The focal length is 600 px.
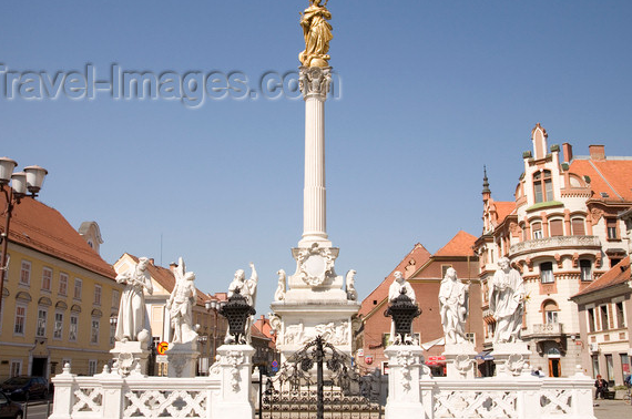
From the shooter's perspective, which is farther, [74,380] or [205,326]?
[205,326]

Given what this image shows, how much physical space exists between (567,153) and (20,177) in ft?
153

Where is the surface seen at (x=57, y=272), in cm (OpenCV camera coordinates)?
(-1715, 415, 3915)

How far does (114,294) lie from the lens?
161ft

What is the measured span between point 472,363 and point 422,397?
5.15 metres

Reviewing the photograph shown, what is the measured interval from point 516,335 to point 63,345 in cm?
3358

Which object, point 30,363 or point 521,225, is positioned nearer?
point 30,363

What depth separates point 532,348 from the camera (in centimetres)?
4419

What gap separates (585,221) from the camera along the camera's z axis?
45679mm

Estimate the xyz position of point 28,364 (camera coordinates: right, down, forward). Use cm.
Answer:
(-1699, 913, 3470)

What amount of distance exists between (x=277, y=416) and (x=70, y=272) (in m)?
32.0

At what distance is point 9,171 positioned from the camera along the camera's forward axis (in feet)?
44.9

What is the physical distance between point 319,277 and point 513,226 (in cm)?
3296

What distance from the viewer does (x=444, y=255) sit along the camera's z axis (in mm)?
61356

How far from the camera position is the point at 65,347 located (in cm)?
3921

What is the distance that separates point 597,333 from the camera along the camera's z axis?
1586 inches

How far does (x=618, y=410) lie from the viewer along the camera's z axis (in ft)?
87.3

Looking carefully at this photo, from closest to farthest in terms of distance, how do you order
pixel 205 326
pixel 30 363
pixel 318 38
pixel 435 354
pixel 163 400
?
pixel 163 400
pixel 318 38
pixel 30 363
pixel 435 354
pixel 205 326

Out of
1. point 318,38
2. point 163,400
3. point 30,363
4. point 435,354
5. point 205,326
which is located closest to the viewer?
point 163,400

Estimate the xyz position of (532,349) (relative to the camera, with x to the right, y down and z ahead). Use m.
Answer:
(16.03, 10.39, 44.35)

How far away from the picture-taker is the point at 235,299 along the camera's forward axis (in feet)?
41.0

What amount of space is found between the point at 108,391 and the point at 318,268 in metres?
10.6

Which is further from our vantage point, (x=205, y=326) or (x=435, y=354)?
(x=205, y=326)
